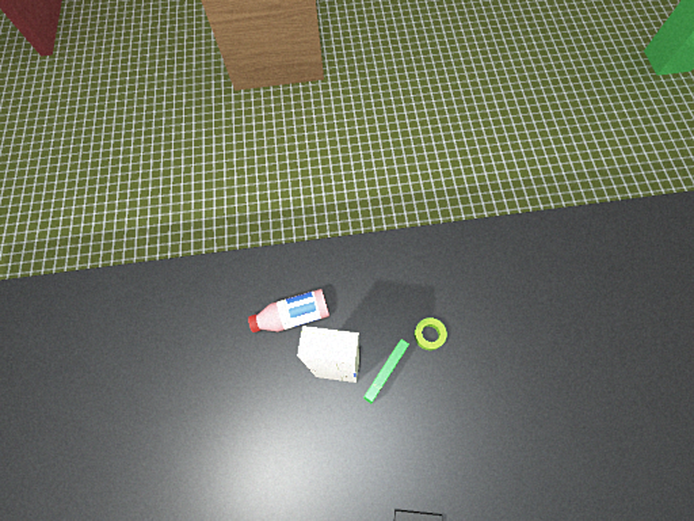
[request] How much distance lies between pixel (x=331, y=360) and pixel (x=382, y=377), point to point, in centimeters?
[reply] around 18.7 cm
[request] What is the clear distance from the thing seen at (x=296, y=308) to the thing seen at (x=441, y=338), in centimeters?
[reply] around 15.4 cm
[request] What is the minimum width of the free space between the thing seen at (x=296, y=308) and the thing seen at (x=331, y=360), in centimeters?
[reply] around 5.8 cm
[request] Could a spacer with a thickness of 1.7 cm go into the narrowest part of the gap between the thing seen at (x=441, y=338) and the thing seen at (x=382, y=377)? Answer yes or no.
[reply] yes
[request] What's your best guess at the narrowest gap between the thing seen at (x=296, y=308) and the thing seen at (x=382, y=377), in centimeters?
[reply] around 12.8 cm
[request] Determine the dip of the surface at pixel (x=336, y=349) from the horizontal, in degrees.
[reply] around 0°
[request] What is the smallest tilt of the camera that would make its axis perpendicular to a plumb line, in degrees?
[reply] around 68°
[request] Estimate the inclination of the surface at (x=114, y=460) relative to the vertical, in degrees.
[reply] around 90°
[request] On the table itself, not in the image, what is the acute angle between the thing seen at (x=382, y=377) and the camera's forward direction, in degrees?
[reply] around 39°
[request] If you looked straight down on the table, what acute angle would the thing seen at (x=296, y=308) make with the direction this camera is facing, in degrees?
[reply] around 78°
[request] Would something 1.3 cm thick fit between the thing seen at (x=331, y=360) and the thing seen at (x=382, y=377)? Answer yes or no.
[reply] yes
